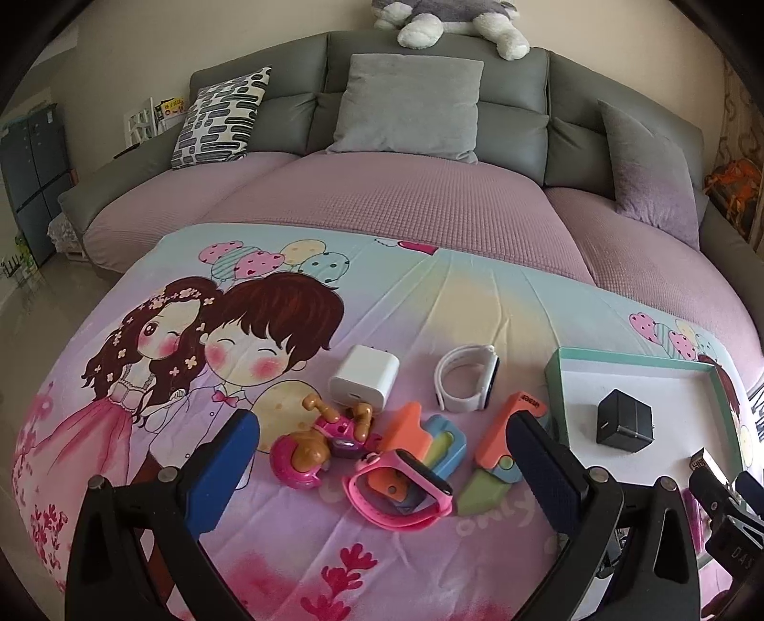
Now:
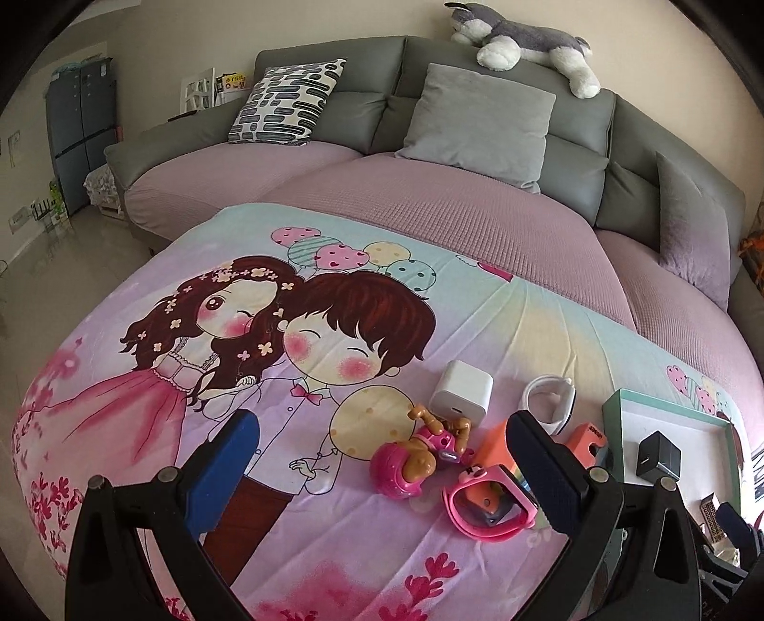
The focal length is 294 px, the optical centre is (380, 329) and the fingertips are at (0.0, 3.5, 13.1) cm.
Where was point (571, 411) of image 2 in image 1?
[493, 380]
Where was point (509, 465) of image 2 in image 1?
[416, 449]
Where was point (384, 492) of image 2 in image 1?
[286, 483]
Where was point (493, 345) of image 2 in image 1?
[406, 323]
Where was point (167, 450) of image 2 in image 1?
[120, 464]
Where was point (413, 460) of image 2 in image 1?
[300, 450]
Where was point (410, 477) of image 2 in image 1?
[300, 467]
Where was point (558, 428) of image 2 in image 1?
[482, 401]
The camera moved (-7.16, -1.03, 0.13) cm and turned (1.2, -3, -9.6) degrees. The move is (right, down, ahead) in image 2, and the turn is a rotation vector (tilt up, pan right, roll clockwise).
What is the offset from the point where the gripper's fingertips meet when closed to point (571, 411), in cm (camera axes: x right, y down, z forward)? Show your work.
Same point in image 1: (493, 380)
Lens distortion: too large to triangulate
Depth ~ 19.7 cm
Right of the camera ~ 15.7 cm
Down from the camera ~ 6.8 cm
Offset = (right, down, depth) - fingertips = (15.7, 6.8, 19.7) - (0.0, 3.5, 13.1) = (15.7, 3.3, 6.6) cm
Is that point where the fingertips would close? no
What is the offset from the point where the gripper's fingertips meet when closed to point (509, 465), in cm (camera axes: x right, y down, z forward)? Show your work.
Same point in image 1: (416, 449)
Lens distortion: too large to triangulate
Depth ~ 17.9 cm
Right of the camera ~ 9.2 cm
Down from the camera ~ 9.7 cm
Offset = (right, down, depth) - fingertips = (9.2, 9.7, 17.9) - (0.0, 3.5, 13.1) = (9.2, 6.2, 4.8) cm
Is that point where the fingertips would close? no
